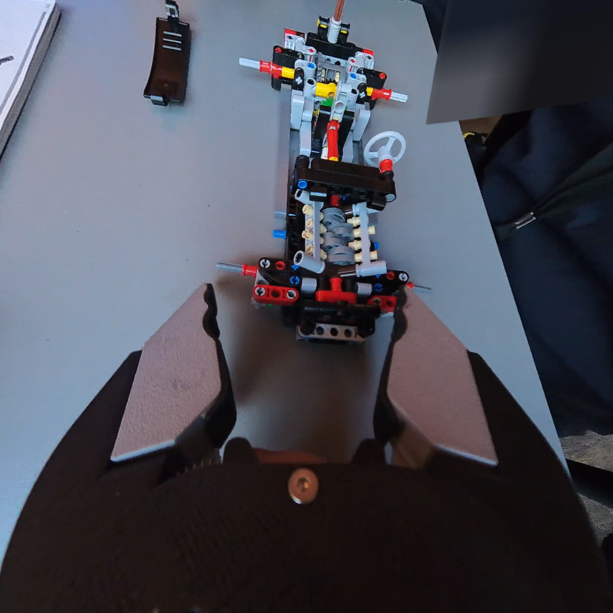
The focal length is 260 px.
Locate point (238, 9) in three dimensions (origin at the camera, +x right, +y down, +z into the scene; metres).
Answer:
(-0.060, -0.263, 0.227)

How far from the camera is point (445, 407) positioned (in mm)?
69

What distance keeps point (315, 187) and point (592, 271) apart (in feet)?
0.741

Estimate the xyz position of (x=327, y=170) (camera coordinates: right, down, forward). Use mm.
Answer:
(11, -72, 136)

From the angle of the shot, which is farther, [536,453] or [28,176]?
[28,176]

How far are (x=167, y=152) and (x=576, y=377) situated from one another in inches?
14.69

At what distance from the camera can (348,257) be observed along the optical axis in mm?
141

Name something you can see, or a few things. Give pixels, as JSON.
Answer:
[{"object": "small white steering wheel", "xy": [384, 146]}]

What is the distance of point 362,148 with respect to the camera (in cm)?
20.7

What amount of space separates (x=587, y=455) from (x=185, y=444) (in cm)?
149.6

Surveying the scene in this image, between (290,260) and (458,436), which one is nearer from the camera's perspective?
(458,436)

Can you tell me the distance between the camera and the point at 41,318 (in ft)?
0.431

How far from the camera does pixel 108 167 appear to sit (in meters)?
0.162

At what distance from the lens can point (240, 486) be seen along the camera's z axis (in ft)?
0.163

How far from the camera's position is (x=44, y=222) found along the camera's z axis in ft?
0.476

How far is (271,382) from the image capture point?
144 mm

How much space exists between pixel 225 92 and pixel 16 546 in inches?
10.13

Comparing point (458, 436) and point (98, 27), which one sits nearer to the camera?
point (458, 436)
